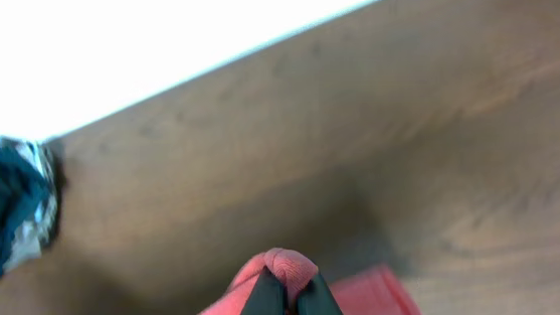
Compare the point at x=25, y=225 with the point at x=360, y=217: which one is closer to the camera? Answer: The point at x=360, y=217.
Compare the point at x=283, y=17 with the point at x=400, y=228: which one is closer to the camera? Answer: The point at x=400, y=228.
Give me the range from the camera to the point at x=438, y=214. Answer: 0.493 metres.
